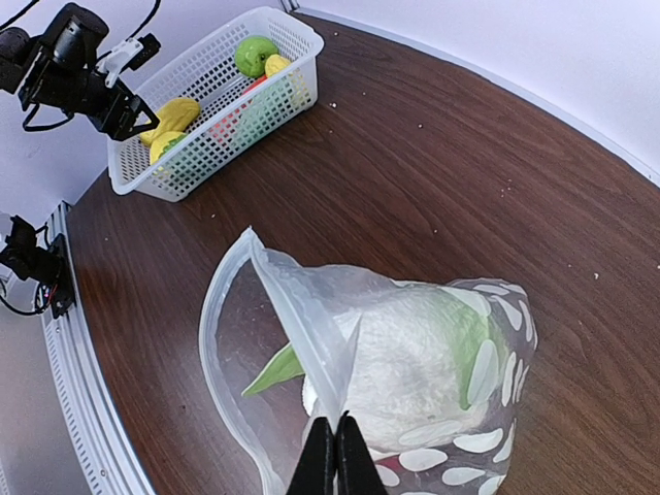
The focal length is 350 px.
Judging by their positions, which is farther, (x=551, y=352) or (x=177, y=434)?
(x=177, y=434)

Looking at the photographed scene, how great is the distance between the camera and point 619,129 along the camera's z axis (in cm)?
32.4

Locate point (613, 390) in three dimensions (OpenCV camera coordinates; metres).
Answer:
(0.263, 0.137, 0.238)

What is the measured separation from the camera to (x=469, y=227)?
0.353m

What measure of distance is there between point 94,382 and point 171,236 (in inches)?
10.15

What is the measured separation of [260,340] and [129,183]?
266 millimetres

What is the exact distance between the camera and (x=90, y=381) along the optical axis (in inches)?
16.35

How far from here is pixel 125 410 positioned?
37.8 centimetres

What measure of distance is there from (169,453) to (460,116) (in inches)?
22.09

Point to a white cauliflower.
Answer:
[402, 360]

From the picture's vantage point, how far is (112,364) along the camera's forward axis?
0.415 meters

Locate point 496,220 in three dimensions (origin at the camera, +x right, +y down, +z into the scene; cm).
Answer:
(17.3, -2.7, 34.7)

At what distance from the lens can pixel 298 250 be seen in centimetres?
40.2

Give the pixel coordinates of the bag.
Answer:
[485, 341]

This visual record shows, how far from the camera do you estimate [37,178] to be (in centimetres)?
58.7

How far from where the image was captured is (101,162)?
26.88 inches

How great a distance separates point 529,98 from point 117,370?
68.9cm

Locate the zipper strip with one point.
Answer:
(295, 320)

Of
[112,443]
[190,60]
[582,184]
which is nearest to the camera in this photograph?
[582,184]

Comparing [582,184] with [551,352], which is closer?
[551,352]
